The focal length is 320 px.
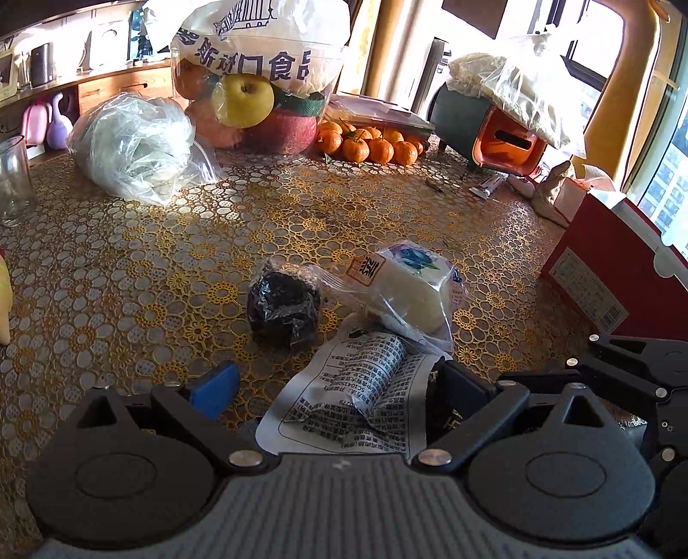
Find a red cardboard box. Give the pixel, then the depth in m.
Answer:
(610, 275), 0.231 m

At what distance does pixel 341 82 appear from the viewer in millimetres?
1244

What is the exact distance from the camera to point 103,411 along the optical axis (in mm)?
72

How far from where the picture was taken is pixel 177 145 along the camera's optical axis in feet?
0.807

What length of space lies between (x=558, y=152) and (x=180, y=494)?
26.29 inches

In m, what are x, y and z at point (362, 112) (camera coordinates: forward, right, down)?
(0.427, 0.032, -0.257)

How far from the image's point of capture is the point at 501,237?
344 mm

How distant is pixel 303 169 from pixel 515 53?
0.392 metres

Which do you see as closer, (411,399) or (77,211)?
(411,399)

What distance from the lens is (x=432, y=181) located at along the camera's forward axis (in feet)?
1.351

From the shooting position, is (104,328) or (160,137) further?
(160,137)

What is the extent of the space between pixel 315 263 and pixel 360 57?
1.408 m

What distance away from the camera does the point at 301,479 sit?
0.052 meters

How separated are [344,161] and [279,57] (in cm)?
16.9

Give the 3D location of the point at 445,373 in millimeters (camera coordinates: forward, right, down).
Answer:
(123, 42, 35)

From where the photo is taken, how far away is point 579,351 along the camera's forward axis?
0.230 meters

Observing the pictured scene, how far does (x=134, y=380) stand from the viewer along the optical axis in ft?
0.461

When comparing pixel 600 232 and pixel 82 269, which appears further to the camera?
pixel 600 232
